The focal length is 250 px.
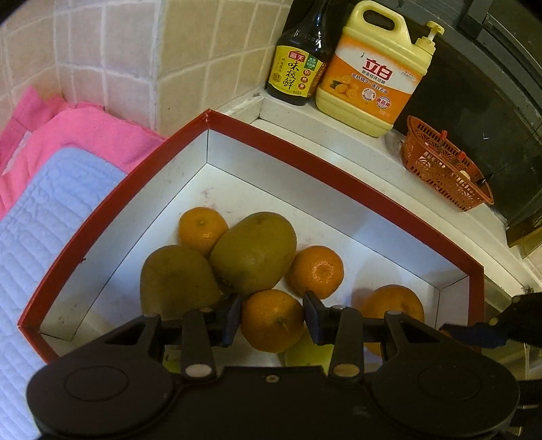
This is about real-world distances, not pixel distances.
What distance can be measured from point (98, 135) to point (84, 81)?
86 mm

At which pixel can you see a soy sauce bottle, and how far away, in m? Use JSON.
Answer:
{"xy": [298, 68], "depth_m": 0.326}

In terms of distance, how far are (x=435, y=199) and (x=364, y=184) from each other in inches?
11.56

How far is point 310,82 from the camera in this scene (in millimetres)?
345

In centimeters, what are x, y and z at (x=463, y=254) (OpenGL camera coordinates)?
(18.0, -1.8, -18.4)

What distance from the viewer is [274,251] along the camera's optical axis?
16.4cm

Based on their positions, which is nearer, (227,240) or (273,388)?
(273,388)

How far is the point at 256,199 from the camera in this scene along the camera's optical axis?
23.6cm

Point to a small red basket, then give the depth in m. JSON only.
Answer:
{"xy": [443, 166], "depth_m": 0.322}

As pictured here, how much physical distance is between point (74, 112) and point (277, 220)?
0.24 metres

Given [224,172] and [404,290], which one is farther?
[224,172]

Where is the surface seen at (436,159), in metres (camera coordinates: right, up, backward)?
(0.258, 0.117, -0.319)

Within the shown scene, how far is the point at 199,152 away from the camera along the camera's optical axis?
220mm

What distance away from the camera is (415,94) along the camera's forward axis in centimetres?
34.9

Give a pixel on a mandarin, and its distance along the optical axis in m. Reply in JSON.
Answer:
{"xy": [271, 322], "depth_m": 0.128}

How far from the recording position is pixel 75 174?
188 mm

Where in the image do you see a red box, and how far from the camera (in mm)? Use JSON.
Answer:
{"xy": [101, 217], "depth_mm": 135}

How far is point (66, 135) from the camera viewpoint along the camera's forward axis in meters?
0.18

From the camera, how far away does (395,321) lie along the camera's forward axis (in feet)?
0.27

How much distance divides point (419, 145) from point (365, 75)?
13.7 centimetres

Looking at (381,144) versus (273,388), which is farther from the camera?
(381,144)

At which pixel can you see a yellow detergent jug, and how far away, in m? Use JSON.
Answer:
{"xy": [376, 74], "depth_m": 0.302}
